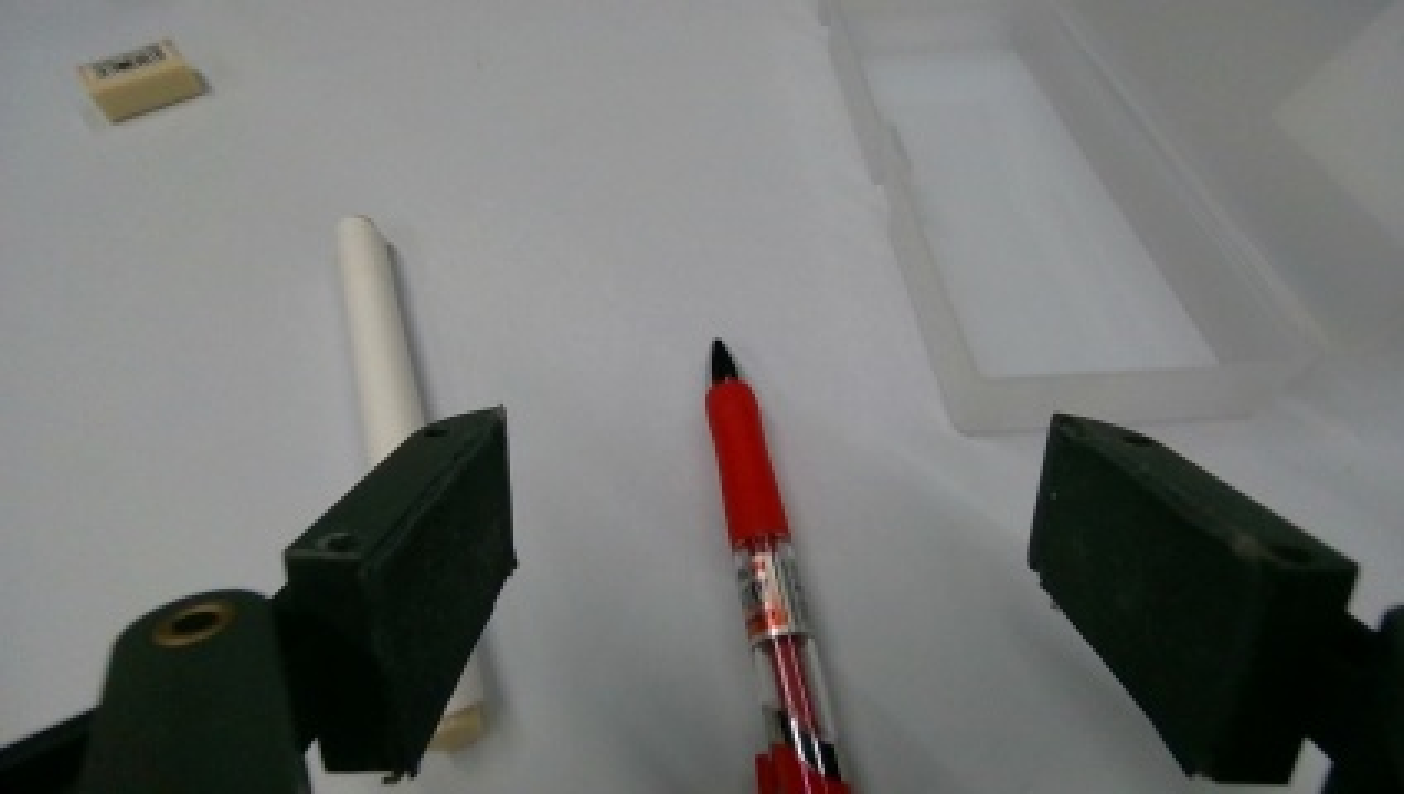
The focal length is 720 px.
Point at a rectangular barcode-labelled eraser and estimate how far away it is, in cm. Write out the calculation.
Location: (144, 77)
Endpoints: (131, 49), (150, 106)
Apparent span = sqrt((150 - 131)^2 + (106 - 49)^2) = 60 px
Real span: about 2.3 cm
Distance = focal length * real span / apparent span = 720 * 2.3 / 60 = 27.6 cm
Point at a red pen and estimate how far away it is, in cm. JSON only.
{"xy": [802, 762], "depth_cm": 11.5}
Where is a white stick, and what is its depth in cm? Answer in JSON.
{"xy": [392, 408], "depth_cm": 16.4}
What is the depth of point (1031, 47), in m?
0.264
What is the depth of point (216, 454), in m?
0.166
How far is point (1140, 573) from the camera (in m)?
0.078
